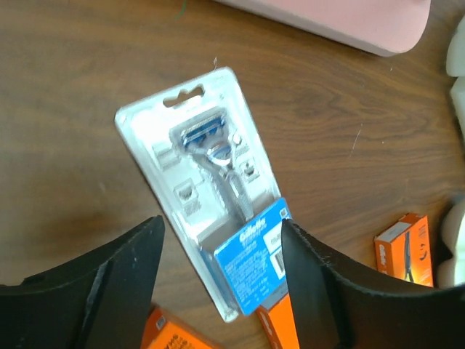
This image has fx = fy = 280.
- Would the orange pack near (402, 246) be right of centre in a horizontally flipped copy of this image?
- no
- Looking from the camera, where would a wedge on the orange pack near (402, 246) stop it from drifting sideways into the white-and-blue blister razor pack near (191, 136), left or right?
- left
